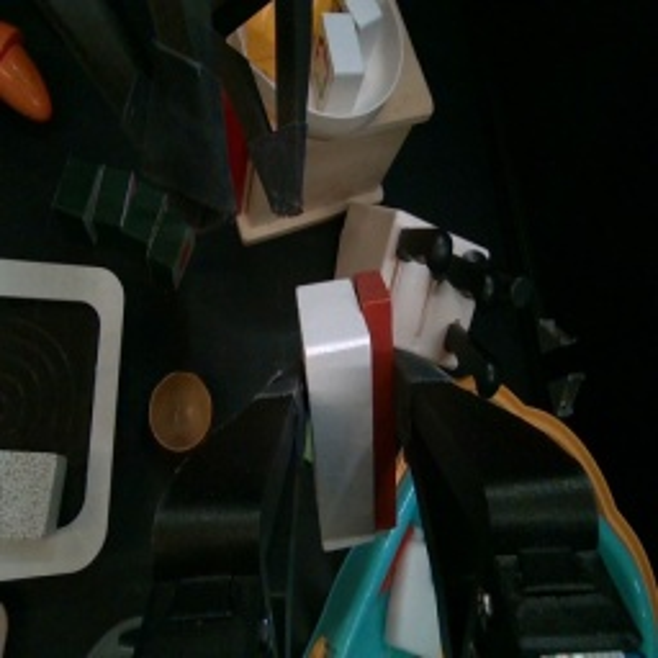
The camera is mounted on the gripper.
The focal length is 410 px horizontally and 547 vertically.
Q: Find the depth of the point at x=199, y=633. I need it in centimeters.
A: 6.6
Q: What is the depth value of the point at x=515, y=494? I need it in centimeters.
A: 7.2
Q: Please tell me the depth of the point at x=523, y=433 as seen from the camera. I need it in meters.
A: 0.086
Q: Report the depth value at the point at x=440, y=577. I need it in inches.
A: 4.0
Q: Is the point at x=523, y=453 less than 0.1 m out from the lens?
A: yes
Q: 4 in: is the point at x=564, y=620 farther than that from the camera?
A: no
